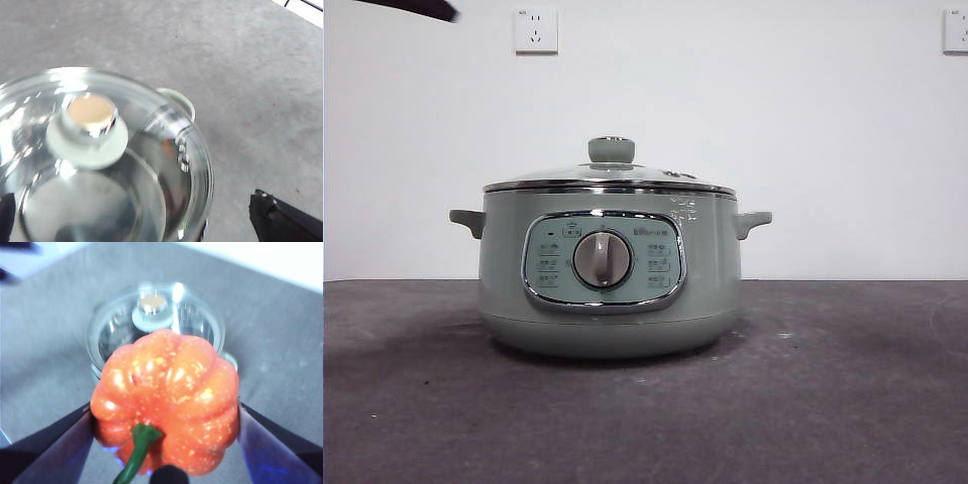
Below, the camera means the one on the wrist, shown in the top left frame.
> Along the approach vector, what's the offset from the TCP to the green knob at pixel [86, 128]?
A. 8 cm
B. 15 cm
B
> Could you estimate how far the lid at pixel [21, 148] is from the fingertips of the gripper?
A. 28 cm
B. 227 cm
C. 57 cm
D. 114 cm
A
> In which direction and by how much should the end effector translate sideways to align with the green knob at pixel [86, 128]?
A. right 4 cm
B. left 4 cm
B
